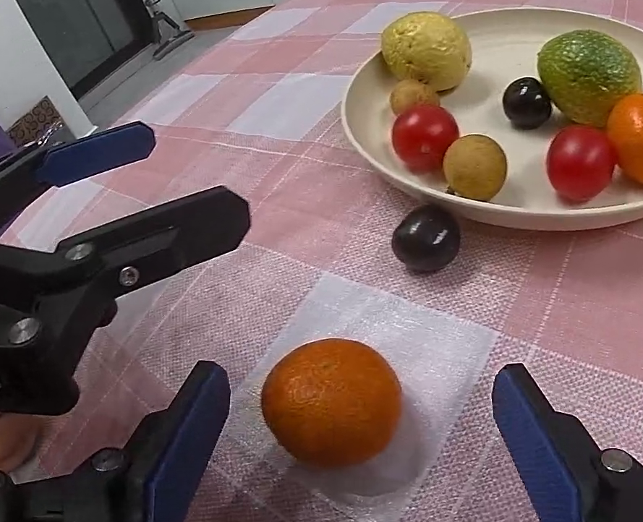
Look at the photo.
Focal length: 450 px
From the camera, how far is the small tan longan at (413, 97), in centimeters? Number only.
20.3
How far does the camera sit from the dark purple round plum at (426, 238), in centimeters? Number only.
15.3
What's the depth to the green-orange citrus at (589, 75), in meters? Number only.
0.151
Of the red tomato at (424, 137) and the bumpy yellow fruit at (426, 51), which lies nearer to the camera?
red tomato
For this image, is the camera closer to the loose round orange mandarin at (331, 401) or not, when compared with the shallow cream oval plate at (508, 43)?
Yes
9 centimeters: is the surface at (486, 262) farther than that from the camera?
Yes
